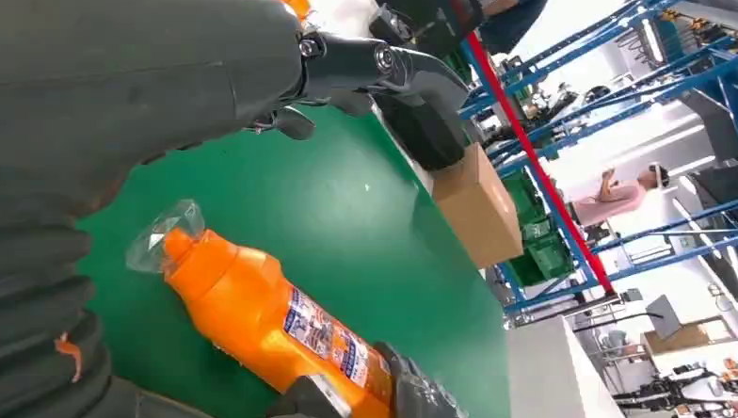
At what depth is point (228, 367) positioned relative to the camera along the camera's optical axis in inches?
12.53

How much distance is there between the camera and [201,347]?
0.307 meters

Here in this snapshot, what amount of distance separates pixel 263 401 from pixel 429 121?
0.666 m

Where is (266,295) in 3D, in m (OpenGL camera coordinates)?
(-0.072, -0.061, -0.286)

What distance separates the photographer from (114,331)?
0.865 feet

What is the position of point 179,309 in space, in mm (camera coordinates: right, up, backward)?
(-144, -77, -307)

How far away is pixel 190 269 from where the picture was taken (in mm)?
275

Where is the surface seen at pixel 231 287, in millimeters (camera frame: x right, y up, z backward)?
(-95, -54, -279)

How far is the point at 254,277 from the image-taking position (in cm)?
28.6

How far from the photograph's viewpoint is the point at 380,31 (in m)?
1.068

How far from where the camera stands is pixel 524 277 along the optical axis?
9.330 feet

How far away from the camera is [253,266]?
290 millimetres

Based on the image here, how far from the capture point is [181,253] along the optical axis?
0.278m
